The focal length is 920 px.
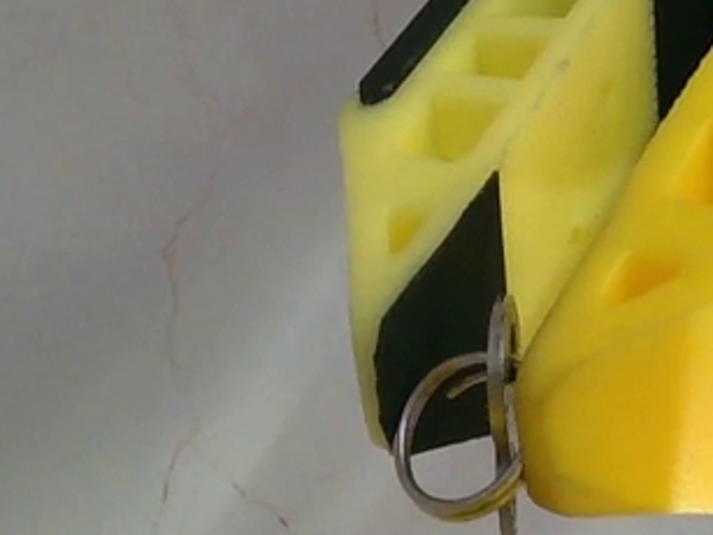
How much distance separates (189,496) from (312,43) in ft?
0.474

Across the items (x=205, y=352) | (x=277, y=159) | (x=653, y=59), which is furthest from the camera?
(x=277, y=159)

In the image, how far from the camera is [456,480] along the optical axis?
289mm

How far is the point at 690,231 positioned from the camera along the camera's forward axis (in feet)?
0.231

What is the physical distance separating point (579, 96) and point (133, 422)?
16.0 cm

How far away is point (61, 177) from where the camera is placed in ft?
0.759

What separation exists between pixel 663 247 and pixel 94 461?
176 mm

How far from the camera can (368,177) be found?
9.4 cm

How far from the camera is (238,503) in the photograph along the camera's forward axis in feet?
0.784

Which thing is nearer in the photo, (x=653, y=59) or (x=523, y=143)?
(x=523, y=143)

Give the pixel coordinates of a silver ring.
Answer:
[449, 447]

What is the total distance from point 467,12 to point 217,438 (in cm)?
15.8

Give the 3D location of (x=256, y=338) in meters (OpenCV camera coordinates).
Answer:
(-0.026, 0.019, 0.255)

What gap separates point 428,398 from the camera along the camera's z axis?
84mm

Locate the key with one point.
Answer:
(509, 526)

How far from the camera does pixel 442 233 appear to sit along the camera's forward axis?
0.084 meters

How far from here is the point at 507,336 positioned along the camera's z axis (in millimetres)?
84

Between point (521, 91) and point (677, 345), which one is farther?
point (521, 91)

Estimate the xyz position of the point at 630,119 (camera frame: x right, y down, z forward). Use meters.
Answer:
(0.034, -0.018, 0.109)
